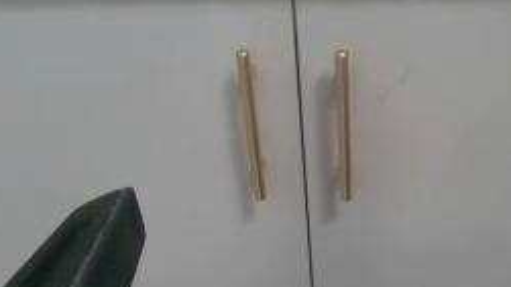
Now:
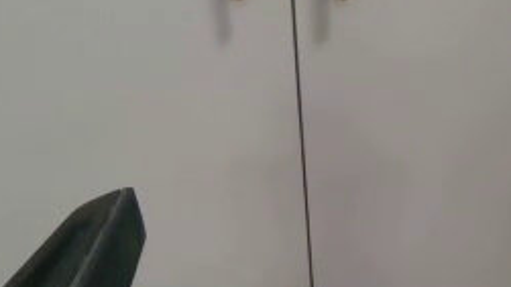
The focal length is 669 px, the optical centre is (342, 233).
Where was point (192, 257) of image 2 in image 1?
out of view
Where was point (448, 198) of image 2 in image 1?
out of view
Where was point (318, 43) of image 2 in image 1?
[326, 221]
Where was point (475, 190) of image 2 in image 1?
out of view
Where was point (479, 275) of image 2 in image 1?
out of view
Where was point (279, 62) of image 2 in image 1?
[294, 233]
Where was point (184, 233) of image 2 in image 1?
out of view
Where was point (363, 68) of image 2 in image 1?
[364, 239]
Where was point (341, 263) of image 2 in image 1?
out of view
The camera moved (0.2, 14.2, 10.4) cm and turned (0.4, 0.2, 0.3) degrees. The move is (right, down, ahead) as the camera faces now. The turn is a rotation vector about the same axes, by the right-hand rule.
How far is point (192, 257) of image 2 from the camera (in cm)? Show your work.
Match in image 1: out of view, so can't triangulate
Depth ≈ 67.0 cm
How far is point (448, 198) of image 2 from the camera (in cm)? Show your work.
Match in image 1: out of view, so can't triangulate
Depth ≈ 61.9 cm
